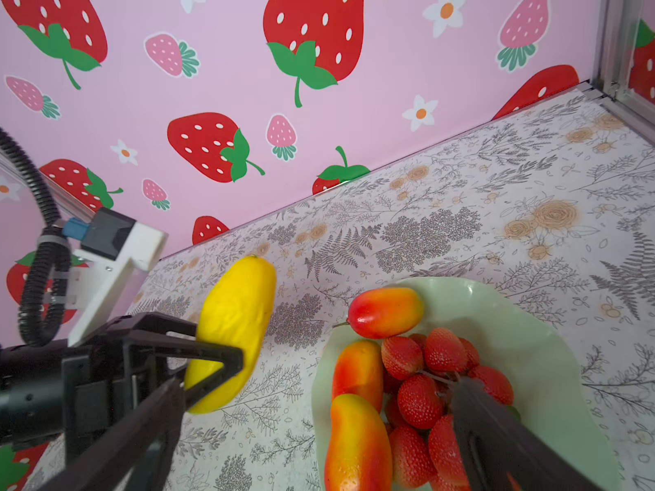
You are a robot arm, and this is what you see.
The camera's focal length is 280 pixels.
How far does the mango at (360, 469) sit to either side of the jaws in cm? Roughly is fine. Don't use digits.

right three centimetres

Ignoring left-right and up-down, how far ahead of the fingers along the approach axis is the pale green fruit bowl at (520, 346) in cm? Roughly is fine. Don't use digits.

eleven centimetres

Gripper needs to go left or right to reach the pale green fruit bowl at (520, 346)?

right

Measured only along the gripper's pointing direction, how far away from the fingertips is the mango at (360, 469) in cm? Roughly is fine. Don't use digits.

four centimetres

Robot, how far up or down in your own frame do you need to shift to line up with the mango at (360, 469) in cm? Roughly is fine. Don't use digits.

down fourteen centimetres

